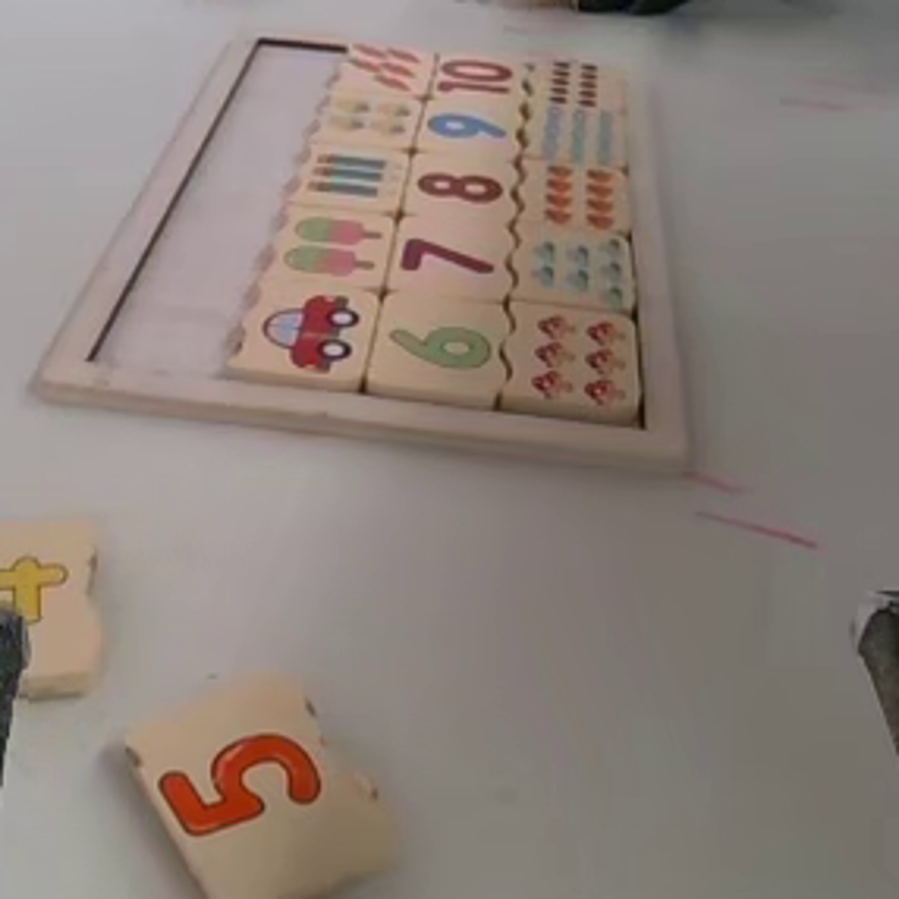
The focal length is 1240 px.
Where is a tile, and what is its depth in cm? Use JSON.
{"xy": [271, 821], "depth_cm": 16.7}
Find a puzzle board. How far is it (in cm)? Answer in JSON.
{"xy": [165, 334], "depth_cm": 26.2}
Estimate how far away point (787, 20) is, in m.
0.426
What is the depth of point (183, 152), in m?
0.327
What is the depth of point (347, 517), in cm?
22.5
